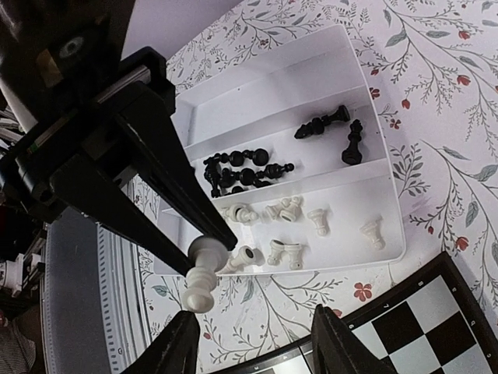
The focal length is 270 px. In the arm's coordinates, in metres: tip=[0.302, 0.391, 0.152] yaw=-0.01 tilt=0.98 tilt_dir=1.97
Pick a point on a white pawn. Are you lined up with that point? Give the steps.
White pawn: pixel (317, 216)
Spot straight below the gripper: (338, 303)
Gap right in the picture ~ -0.010 m
Gap up in the picture ~ 0.079 m
Picture right, in the arm's axes = (cos(yaw), sin(yaw)) = (cos(-0.01), sin(-0.01)) = (1.000, -0.010)
Picture up, in the arm's axes = (-sin(yaw), cos(yaw)) = (0.010, 1.000)
Move = gap right * picture right + gap up * picture up = -0.010 * (1.000, -0.010) + 0.079 * (0.010, 1.000) = (-0.009, 0.079) m
New position = tip + move = (0.302, 0.391) + (-0.009, 0.079) = (0.293, 0.470) m
Length of the move = sqrt((-0.009)**2 + 0.079**2) = 0.080 m
Lined up (within 0.02 m)? 0.080 >= 0.02, so no
